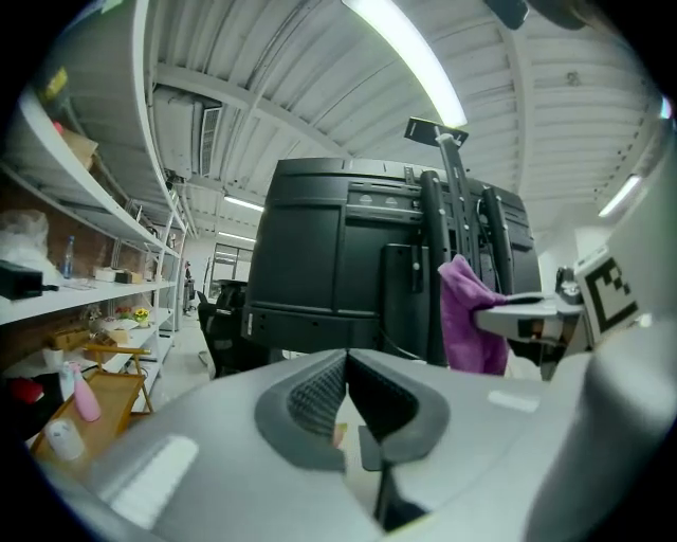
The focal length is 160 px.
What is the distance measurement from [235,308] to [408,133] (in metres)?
1.07

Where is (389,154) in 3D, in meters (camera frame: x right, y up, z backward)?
(0.608, 1.482, -1.718)

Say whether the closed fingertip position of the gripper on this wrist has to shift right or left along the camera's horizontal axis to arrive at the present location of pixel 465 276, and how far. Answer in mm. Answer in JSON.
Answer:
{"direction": "right", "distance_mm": 154}

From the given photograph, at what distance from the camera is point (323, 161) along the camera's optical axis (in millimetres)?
551

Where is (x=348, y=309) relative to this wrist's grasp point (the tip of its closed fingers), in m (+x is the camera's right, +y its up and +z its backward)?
(0.010, -0.051, -0.309)

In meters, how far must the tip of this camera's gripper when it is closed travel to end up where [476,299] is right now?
0.16

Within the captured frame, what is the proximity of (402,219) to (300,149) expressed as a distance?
2.10m

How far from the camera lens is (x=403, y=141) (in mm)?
1485

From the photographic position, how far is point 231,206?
3134mm

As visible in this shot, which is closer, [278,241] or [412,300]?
[412,300]

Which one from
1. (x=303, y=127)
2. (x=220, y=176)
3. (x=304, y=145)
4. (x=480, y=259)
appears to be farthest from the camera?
(x=220, y=176)

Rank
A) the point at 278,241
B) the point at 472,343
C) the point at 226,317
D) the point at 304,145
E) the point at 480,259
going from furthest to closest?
the point at 304,145 → the point at 226,317 → the point at 278,241 → the point at 480,259 → the point at 472,343

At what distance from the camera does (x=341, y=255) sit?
452 millimetres

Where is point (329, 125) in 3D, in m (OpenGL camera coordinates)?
(-0.133, 1.578, -1.377)

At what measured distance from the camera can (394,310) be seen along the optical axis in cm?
38.9

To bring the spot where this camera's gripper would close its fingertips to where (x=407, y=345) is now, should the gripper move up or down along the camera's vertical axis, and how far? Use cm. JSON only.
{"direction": "down", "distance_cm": 13.3}

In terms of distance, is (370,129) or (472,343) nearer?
(472,343)

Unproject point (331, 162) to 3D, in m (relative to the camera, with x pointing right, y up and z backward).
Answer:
(-0.039, 0.416, -0.544)

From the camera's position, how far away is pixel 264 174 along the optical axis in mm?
2199

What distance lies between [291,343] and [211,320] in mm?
614

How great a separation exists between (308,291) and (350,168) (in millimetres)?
455

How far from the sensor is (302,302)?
0.43 m

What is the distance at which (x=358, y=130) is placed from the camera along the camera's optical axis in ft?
4.69

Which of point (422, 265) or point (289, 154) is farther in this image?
point (289, 154)

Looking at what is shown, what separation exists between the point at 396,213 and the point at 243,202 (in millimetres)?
2837

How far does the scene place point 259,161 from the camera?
190.6 centimetres

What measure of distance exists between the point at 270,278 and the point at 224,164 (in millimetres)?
2650
